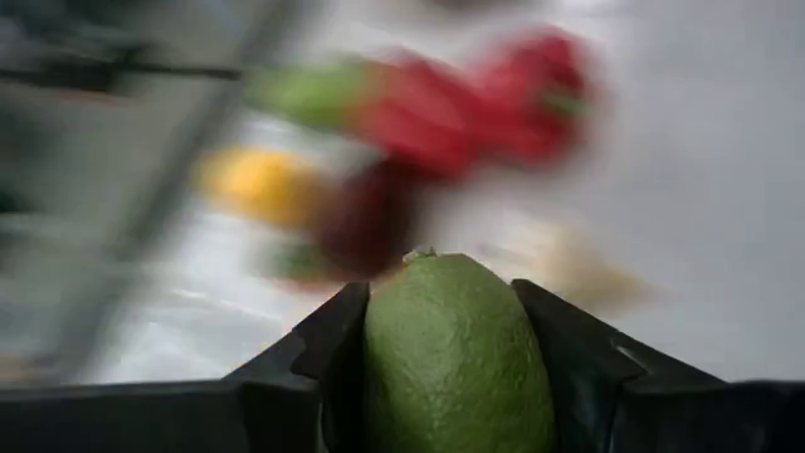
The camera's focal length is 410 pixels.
The distance separating the green fruit near (458, 352) from the fingertips is thirty-six millimetres.
